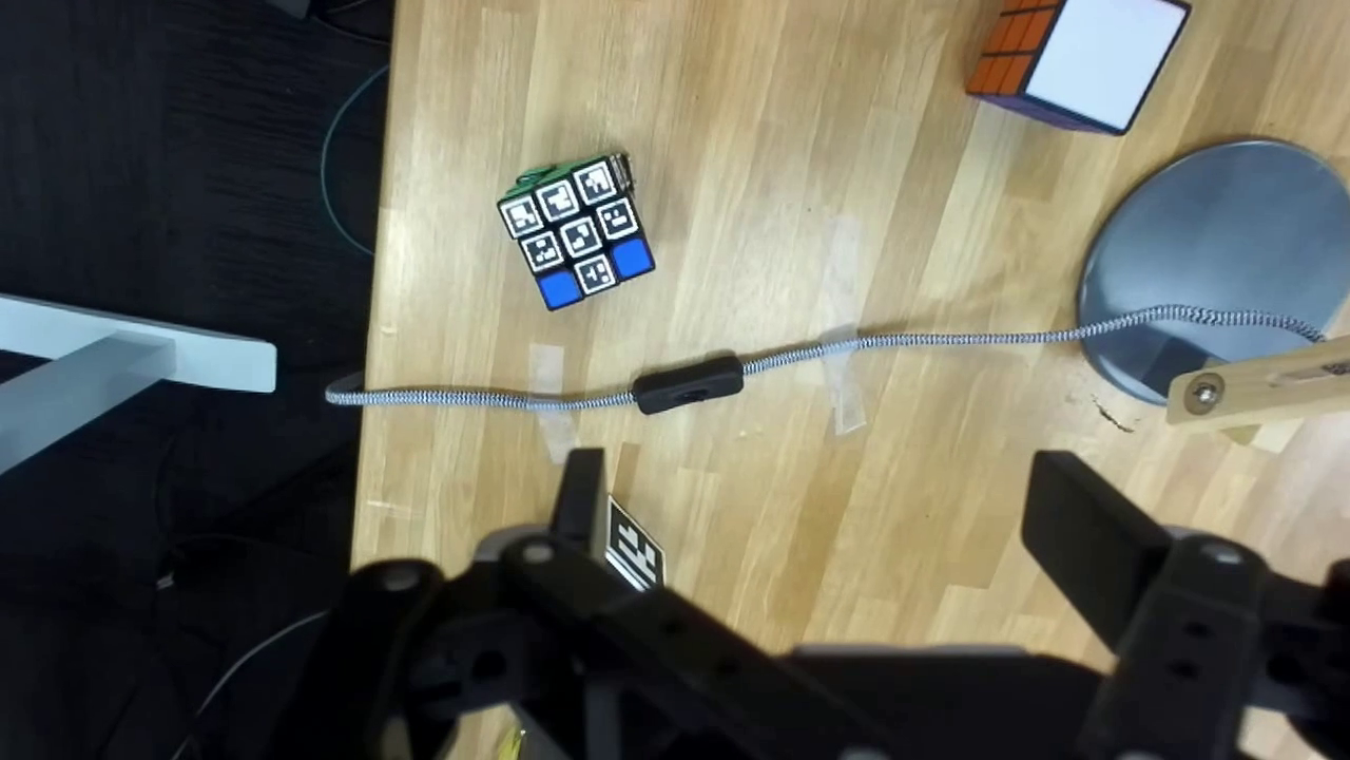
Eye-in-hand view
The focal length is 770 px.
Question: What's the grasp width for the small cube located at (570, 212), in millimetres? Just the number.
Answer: 54

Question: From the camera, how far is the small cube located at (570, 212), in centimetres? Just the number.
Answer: 34.3

